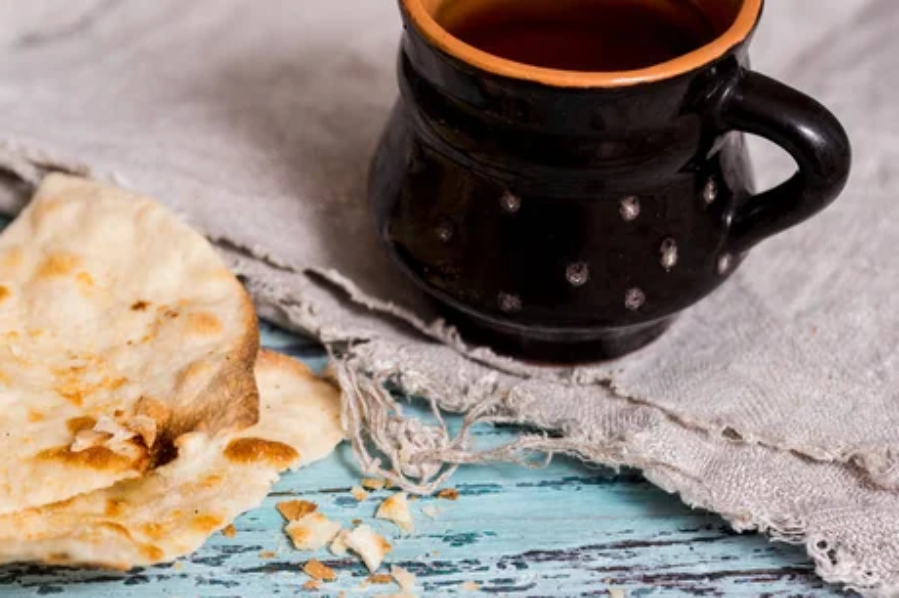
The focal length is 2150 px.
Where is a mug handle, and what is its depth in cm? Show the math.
Pixel: (794, 139)
Opposite edges: (780, 83), (790, 227)
Size in the image = sqrt((790 - 780)^2 + (227 - 83)^2) = 144 px
Physical size ≈ 3.6 cm
Depth = focal length * physical size / size in the image = 2150 * 3.6 / 144 = 53.8 cm
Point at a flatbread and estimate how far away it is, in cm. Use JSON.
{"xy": [32, 368], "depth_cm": 56.7}
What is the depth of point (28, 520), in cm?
52.5
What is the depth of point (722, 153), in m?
0.550
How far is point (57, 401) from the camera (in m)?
0.556
